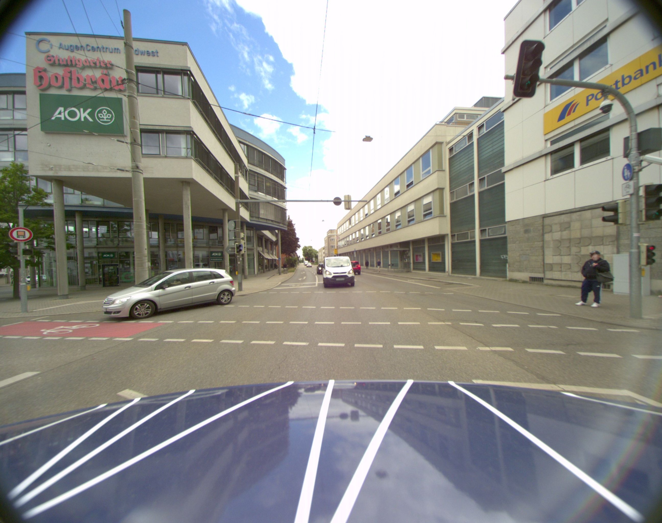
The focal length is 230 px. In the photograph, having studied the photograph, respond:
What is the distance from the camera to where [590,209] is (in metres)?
9.58

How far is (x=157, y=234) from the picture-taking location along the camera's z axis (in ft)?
80.7

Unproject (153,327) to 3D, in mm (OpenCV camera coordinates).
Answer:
(-5440, 1909, 7059)

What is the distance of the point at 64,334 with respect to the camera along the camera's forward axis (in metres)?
6.61

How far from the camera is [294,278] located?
25.5 m

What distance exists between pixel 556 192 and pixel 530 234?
86.7 inches

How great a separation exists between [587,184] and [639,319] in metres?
7.16

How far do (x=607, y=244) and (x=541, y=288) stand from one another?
10.2 feet

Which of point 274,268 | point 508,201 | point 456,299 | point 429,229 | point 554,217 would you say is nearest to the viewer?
point 456,299

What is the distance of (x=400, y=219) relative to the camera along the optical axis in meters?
30.2

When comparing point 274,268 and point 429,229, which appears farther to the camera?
point 274,268

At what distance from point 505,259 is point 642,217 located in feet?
33.4

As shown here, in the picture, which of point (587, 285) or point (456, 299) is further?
point (456, 299)

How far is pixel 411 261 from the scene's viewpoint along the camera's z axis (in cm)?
2730

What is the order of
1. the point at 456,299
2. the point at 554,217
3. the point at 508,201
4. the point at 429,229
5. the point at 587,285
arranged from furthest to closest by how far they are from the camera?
the point at 429,229, the point at 508,201, the point at 554,217, the point at 456,299, the point at 587,285

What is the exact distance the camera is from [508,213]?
43.8ft

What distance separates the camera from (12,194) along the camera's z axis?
1453 centimetres

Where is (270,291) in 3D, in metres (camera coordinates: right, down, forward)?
(-4.05, 1.78, 15.29)

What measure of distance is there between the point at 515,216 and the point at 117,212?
3087 cm

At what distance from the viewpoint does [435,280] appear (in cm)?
1709

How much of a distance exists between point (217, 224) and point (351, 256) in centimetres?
3745

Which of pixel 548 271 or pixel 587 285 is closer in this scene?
pixel 587 285

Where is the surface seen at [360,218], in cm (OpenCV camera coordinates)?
(566, -927, 4718)
